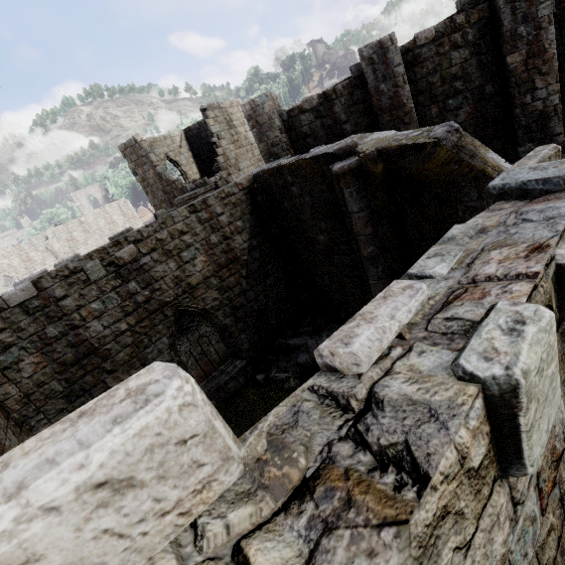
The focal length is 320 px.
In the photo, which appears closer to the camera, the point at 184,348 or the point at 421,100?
the point at 421,100

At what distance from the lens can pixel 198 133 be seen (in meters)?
23.4

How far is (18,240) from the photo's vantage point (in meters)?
79.6

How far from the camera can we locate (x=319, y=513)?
2.91ft

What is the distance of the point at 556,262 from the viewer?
4.62 ft

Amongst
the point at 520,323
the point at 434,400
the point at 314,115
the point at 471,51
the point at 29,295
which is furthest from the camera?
the point at 314,115

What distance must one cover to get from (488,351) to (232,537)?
3.12 ft

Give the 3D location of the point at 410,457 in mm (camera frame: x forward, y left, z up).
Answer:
(904, -362, -489)

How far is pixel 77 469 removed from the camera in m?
0.75

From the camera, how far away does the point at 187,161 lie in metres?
23.9

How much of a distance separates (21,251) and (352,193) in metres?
44.3

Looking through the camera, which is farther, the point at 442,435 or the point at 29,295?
the point at 29,295

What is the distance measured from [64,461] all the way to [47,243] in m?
47.4

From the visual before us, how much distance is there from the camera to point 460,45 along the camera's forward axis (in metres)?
10.3

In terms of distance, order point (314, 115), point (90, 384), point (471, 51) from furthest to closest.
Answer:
1. point (314, 115)
2. point (471, 51)
3. point (90, 384)

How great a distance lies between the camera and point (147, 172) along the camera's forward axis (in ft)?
65.8

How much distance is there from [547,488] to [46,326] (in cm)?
979

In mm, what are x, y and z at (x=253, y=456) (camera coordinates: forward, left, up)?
(1164, 101, -616)

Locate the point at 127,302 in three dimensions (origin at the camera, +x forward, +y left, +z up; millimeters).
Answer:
(9211, 4391, -537)

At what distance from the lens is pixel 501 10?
9277 millimetres

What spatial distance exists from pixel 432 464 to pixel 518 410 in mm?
357

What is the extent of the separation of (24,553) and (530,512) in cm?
188

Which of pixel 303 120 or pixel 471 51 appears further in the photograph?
pixel 303 120
